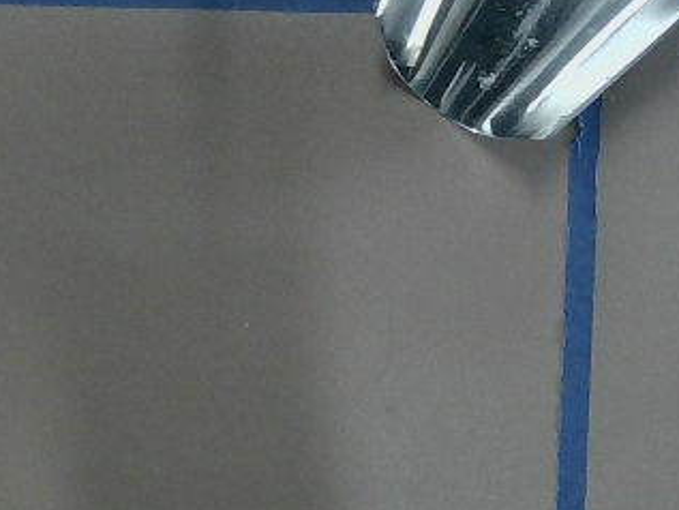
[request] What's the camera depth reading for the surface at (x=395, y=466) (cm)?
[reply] Around 34.3 cm.
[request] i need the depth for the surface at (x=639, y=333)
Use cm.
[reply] Around 33.0 cm.
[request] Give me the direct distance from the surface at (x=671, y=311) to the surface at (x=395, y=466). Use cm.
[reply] Around 10.8 cm.
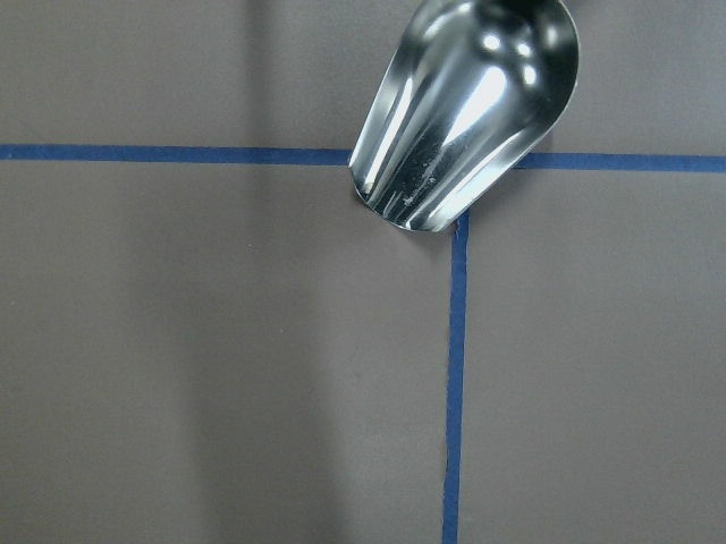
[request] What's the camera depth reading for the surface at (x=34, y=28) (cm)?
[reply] Around 32.9 cm.
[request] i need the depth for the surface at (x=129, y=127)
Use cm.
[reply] Around 33.1 cm.
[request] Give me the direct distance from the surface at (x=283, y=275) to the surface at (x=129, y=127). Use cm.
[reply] Around 13.5 cm.
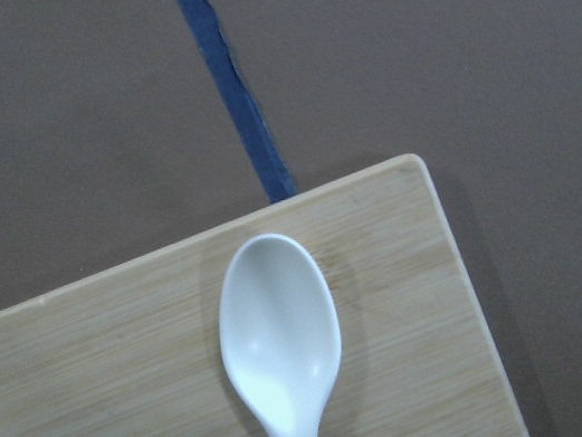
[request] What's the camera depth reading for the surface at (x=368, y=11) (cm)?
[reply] Around 17.2 cm.
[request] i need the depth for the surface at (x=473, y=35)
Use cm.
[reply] Around 17.4 cm.
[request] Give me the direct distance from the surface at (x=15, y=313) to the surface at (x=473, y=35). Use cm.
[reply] Around 16.9 cm.
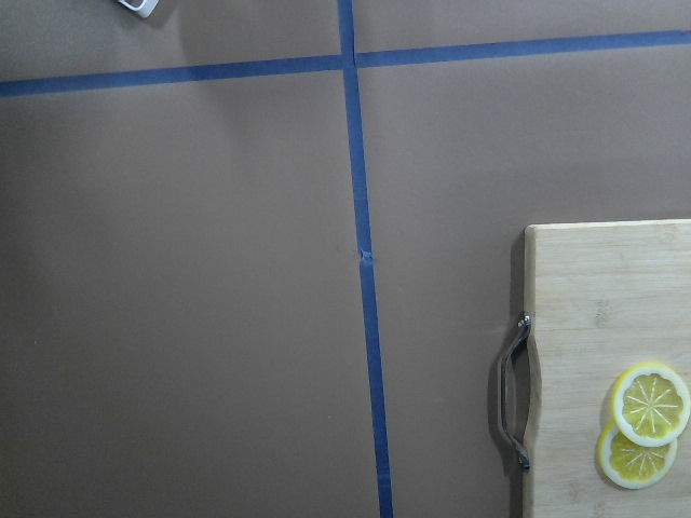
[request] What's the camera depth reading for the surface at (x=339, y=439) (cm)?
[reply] Around 37.7 cm.
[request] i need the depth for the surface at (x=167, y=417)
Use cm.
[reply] Around 37.2 cm.
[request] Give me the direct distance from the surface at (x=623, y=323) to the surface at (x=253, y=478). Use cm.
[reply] Around 29.4 cm.
